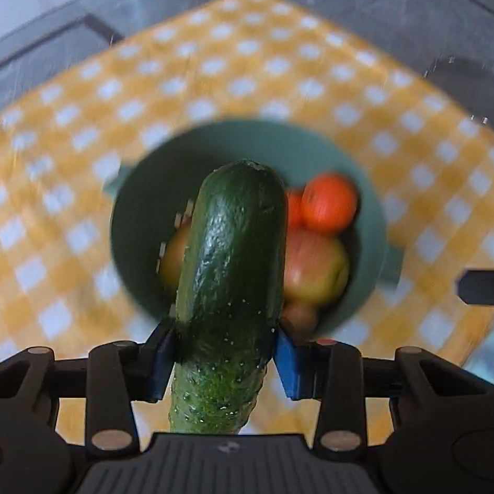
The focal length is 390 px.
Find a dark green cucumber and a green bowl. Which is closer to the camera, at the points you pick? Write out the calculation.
Dark green cucumber: at (234, 272), depth: about 13.0 cm
Green bowl: at (252, 141), depth: about 33.4 cm
Depths: 13.0 < 33.4
Closer to the camera: dark green cucumber
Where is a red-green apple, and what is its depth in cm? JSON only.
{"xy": [315, 270], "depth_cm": 27.3}
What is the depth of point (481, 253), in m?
0.339
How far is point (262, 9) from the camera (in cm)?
54.6
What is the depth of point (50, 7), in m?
1.332
